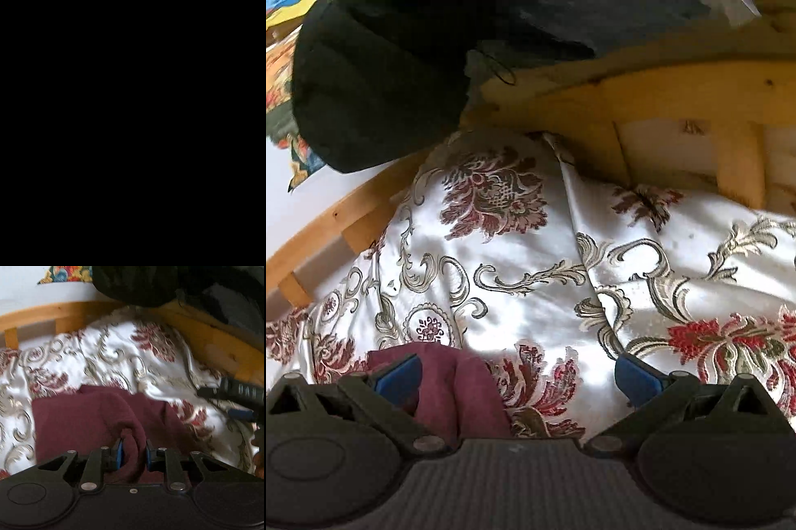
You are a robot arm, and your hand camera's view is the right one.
Is the bedspread @ (516, 253) more than 0.77 metres from where the picture was taken?
Options: No | Yes
No
In terms of distance to the camera, which is greater: the point at (522, 197) or the wooden bed rail @ (658, 101)?
Options: the wooden bed rail @ (658, 101) | the point at (522, 197)
the point at (522, 197)
Of the point at (493, 317) and the point at (611, 35), which has the smaller depth?
Options: the point at (493, 317) | the point at (611, 35)
the point at (611, 35)
Pick the farther one: the point at (533, 50) or the point at (516, 68).
Options: the point at (516, 68) | the point at (533, 50)
the point at (516, 68)
Depth of the point at (731, 369) from the viewer?
Options: 0.040 metres | 0.024 metres | 0.116 metres | 0.068 metres
0.116 metres
How far is the point at (593, 102) from me, looking through this camera?
Options: 0.326 metres | 0.222 metres | 0.480 metres
0.326 metres
